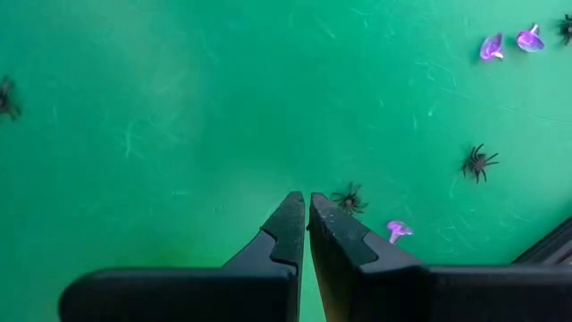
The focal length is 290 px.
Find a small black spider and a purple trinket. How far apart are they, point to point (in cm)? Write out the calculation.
Small black spider: pixel (477, 160), depth ~ 26.0 cm
Purple trinket: pixel (492, 48), depth ~ 24.5 cm
Gap in the image plane ~ 9.5 cm
Depth gap = 26.0 - 24.5 = 1.5 cm
Straight-line distance = sqrt(gap in the image plane**2 + depth gap**2) = sqrt(9.5**2 + 1.5**2) = 9.6 cm
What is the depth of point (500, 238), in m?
0.276
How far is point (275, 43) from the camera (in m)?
0.226
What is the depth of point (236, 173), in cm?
23.8
